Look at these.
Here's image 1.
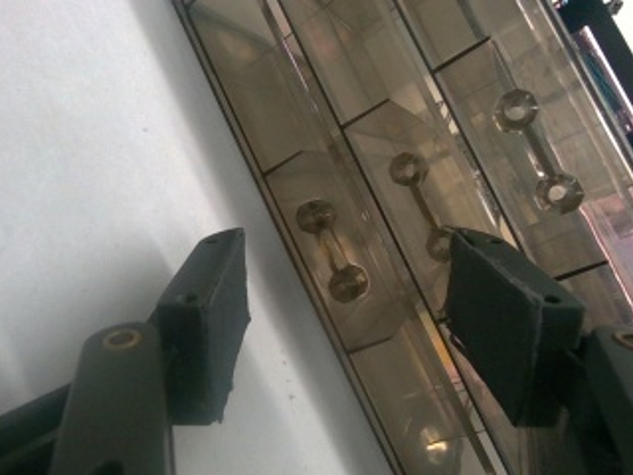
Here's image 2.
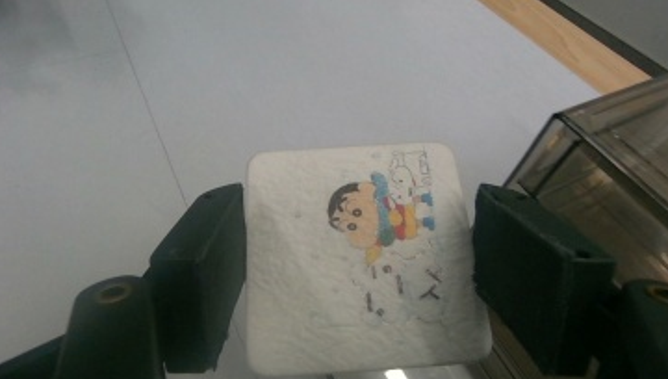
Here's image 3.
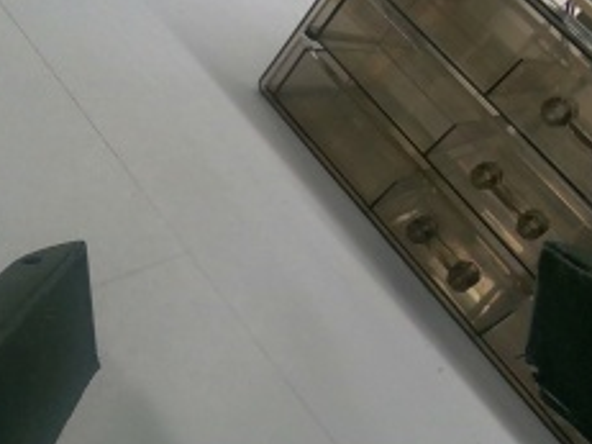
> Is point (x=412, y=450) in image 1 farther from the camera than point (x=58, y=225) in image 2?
No.
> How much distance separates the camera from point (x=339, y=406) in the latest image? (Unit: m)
0.171
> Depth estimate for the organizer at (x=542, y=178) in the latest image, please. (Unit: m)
0.212
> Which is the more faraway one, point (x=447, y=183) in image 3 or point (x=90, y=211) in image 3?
point (x=447, y=183) in image 3
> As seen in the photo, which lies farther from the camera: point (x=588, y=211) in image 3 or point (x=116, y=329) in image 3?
point (x=588, y=211) in image 3
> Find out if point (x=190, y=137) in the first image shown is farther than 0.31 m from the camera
No.
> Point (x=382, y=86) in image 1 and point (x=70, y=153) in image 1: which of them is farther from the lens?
point (x=382, y=86) in image 1
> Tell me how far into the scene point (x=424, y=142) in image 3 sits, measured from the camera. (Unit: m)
0.234
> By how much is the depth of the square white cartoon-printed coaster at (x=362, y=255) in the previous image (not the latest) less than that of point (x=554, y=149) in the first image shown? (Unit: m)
0.029
